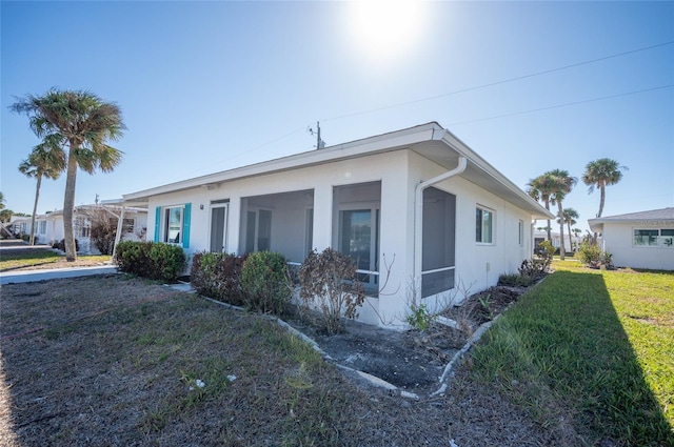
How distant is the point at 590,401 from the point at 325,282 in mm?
3165

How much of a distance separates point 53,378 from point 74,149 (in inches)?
556

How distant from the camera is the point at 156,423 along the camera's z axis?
7.70 ft

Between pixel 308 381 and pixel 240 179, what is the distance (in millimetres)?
6070

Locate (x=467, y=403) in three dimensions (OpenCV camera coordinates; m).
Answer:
(1.17, 1.63, 2.65)

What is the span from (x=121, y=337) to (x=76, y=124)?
13948 millimetres

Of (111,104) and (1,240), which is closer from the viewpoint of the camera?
(111,104)

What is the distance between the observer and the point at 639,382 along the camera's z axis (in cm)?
305

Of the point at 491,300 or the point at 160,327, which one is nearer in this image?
the point at 160,327

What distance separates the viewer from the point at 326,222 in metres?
5.64

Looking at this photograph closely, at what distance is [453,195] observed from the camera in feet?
21.6

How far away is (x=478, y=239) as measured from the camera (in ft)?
26.6

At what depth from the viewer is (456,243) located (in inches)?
257

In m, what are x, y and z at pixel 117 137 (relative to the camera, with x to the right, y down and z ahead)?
(-10.51, -4.13, 14.05)

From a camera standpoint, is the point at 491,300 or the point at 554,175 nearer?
the point at 491,300

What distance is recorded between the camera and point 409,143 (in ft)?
14.3

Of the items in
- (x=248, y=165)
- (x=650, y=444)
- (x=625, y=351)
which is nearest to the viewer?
(x=650, y=444)

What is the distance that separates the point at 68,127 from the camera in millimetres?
13133

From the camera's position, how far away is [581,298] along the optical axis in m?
7.40

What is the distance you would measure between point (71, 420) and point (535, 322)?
6.11 metres

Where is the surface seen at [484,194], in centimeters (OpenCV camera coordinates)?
(415, -83, 823)

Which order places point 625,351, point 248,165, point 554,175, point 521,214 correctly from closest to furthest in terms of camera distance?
1. point 625,351
2. point 248,165
3. point 521,214
4. point 554,175

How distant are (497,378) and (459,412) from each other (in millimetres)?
771
